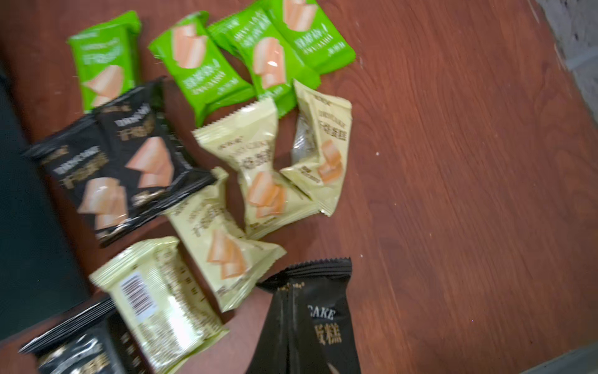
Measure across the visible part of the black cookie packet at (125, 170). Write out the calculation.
Physical size ≈ 7.7 cm
Edge pixels: (91, 113), (153, 218)
Size in pixels = √((153 - 91)² + (218 - 113)²) = 122 px
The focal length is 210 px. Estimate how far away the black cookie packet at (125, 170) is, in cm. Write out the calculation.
Distance from the camera = focal length × physical size / size in pixels = 210 × 7.7 / 122 = 13.3 cm
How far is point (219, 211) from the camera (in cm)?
13.2
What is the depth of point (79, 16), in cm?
17.6
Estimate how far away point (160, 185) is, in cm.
13.0
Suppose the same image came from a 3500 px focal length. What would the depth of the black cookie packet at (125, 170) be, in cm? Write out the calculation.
Distance from the camera = focal length × physical size / size in pixels = 3500 × 7.7 / 122 = 220.9 cm
